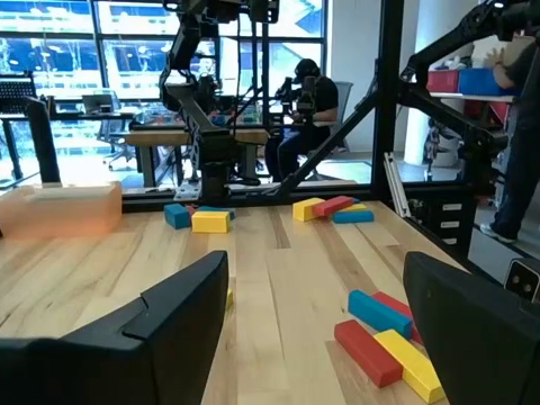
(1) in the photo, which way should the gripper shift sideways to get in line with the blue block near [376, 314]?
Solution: right
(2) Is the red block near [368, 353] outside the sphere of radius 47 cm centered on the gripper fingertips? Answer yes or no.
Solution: no
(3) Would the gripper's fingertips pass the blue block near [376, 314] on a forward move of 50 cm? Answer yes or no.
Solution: yes
